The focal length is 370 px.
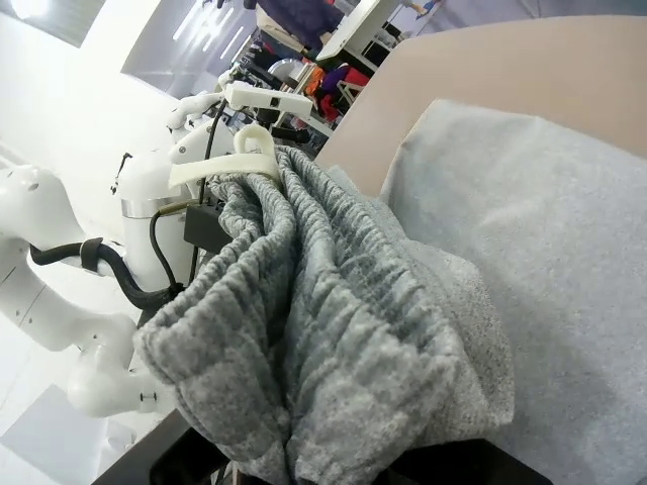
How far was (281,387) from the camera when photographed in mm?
99

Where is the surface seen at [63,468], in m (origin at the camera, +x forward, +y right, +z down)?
(0.594, -0.616, 0.508)

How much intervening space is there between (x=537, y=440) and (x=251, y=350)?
13.2cm

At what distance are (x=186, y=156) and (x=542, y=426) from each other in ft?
1.202

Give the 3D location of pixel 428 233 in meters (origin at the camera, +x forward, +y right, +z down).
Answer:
(0.278, 0.081, -0.015)

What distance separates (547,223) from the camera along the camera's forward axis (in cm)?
18.1

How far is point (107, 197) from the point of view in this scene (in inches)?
141.89

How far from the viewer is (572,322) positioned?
0.142 meters

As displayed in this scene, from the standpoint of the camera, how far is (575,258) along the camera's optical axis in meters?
0.156

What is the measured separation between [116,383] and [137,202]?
1.374ft

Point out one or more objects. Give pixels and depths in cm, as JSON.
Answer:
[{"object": "waistband", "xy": [304, 323], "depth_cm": 10.1}, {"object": "flat pants", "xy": [545, 222], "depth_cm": 18.3}]

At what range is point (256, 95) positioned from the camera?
28.9 centimetres

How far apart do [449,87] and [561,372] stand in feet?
1.072

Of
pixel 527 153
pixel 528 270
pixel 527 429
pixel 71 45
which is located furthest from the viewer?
pixel 71 45

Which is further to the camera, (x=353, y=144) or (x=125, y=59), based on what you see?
(x=125, y=59)

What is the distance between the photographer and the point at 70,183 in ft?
11.255

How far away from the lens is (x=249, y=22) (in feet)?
17.920

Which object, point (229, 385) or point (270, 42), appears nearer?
point (229, 385)
